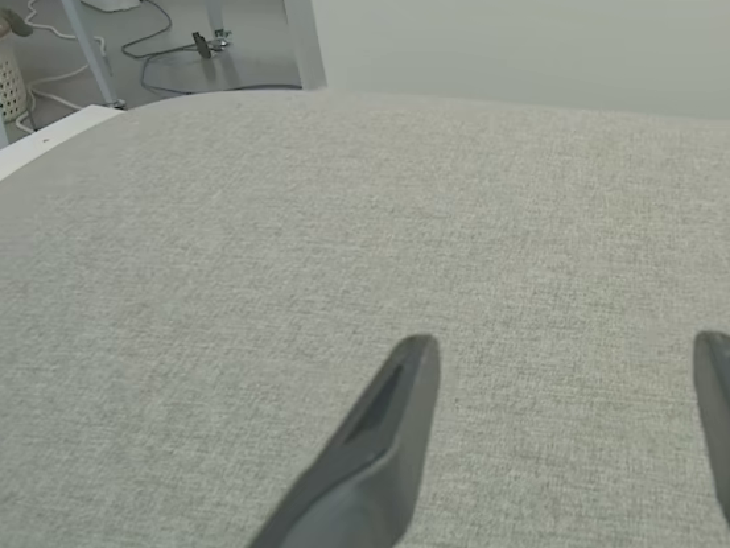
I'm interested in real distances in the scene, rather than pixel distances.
measured distance the spot at pixel (283,433) to the spot at pixel (658,367) = 11.8 cm
range to the spot at pixel (681,86) = 55.0 cm
distance from camera to the spot at pixel (180,539) = 18.3 cm
